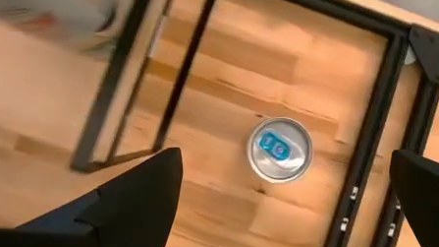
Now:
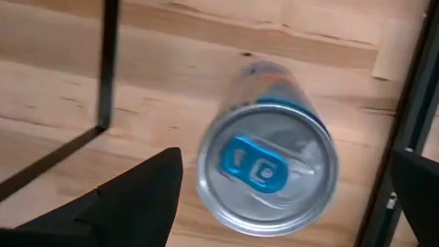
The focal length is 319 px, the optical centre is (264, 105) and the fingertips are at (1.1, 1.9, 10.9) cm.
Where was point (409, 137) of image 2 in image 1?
[355, 178]
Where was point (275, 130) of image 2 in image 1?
[288, 132]
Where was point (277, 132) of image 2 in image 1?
[288, 133]
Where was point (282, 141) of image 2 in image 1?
[290, 136]
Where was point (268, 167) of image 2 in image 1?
[281, 147]
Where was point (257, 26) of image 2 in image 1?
[268, 100]
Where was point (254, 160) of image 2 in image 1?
[276, 143]
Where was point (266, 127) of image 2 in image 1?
[284, 129]
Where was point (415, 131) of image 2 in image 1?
[360, 176]
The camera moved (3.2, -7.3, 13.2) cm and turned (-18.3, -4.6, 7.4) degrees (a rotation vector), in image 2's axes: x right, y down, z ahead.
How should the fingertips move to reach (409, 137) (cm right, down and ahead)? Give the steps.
In image 1: (355, 178)
Lens distortion: small
Corrected for the turn = (355, 178) rotated by (18.3, 4.6, -7.4) degrees = (384, 61)
Shift in y = 61 − 137 = -76 px
Pixels from centre = 61 − 105 = -44 px
Depth = (focal length × move down − pixels from centre × move ahead) ÷ shift = (319 × (-7.3) − (-44) × 13.2) ÷ (-76) = (-2328.7 − (-580.8)) ÷ (-76) = -1747.9 ÷ (-76) = 23.0 cm
Right of the camera = (x − centre x) × depth ÷ focal length = (409 − 264) × 23.0 ÷ 319 = 10.5 cm
Down from the camera = (y − centre y) × depth ÷ focal length = (137 − 105) × 23.0 ÷ 319 = 2.3 cm
Offset = (right, down, depth) − fingertips = (10.5, 2.3, 23.0) − (1.1, 1.9, 10.9) = (9.4, 0.4, 12.1) cm
Would closing now pinch that exact spot? no
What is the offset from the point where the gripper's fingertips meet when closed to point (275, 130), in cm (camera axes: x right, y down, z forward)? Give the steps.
In image 1: (288, 132)
Lens distortion: small
Corrected for the turn = (288, 132) rotated by (18.3, 4.6, -7.4) degrees = (312, 23)
Shift in y = 23 − 130 = -107 px
Pixels from centre = 23 − 105 = -82 px
Depth = (focal length × move down − pixels from centre × move ahead) ÷ shift = (319 × (-7.3) − (-82) × 13.2) ÷ (-107) = (-2328.7 − (-1082.4)) ÷ (-107) = -1246.3 ÷ (-107) = 11.6 cm
Right of the camera = (x − centre x) × depth ÷ focal length = (275 − 264) × 11.6 ÷ 319 = 0.4 cm
Down from the camera = (y − centre y) × depth ÷ focal length = (130 − 105) × 11.6 ÷ 319 = 0.9 cm
Offset = (right, down, depth) − fingertips = (0.4, 0.9, 11.6) − (1.1, 1.9, 10.9) = (-0.7, -1.0, 0.7) cm
Would closing now pinch that exact spot? maybe
